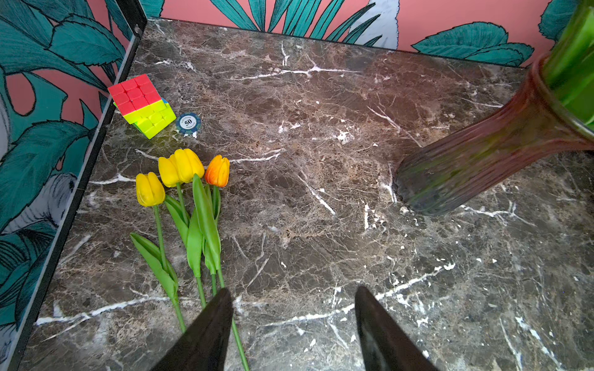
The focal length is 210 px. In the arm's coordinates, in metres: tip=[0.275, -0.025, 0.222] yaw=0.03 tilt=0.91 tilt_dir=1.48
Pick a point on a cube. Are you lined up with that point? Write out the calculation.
Cube: pixel (141, 103)
Where the gripper would land if lowered straight down: (268, 287)
Error right in the picture: about -0.193 m
Error up in the picture: about 0.225 m
Picture right, in the arm's axes = (cos(yaw), sin(yaw)) = (cos(0.03), sin(0.03)) = (1.000, 0.030)
Picture up, in the arm's axes = (-sin(yaw), cos(yaw)) = (-0.030, 1.000)
Move = error right * picture right + error up * picture up = -0.193 * (1.000, 0.030) + 0.225 * (-0.030, 1.000) = (-0.200, 0.219) m
Goal = tip + move = (0.275, -0.025) + (-0.200, 0.219) = (0.075, 0.194) m
Length of the move = sqrt((-0.200)^2 + 0.219^2) = 0.297 m
Lined up (within 0.02 m)? 0.297 >= 0.02, so no
